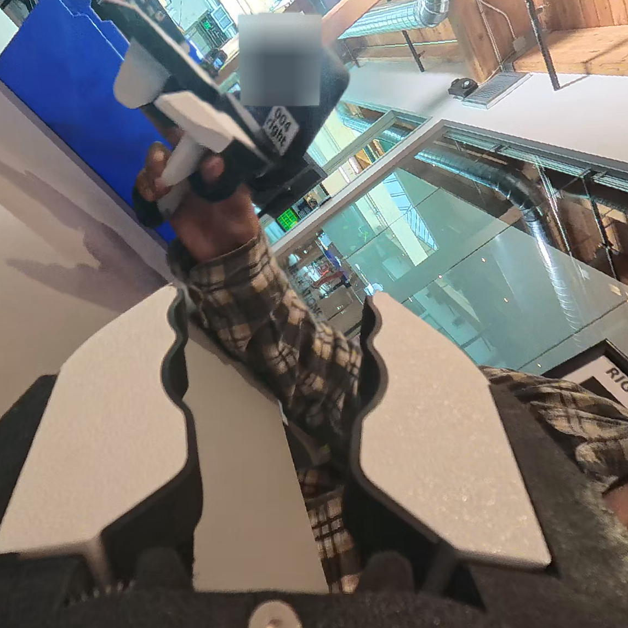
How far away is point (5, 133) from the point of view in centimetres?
33.7

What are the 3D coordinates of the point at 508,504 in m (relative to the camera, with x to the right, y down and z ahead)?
(0.029, 0.029, 0.070)

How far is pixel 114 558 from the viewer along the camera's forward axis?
2.37 inches

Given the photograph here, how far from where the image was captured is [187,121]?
0.861ft

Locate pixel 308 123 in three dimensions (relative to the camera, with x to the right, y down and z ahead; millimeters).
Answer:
(-7, -155, 364)

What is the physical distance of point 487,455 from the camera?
78 millimetres

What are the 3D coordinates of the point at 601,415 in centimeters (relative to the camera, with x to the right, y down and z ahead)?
(23.2, 8.4, 38.1)

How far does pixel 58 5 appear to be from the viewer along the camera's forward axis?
1.249ft

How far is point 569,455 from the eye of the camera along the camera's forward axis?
0.35 m

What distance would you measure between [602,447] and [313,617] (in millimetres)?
370

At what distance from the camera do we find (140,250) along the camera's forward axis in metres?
0.43

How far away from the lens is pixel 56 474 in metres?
0.07

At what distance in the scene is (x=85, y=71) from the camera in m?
0.41
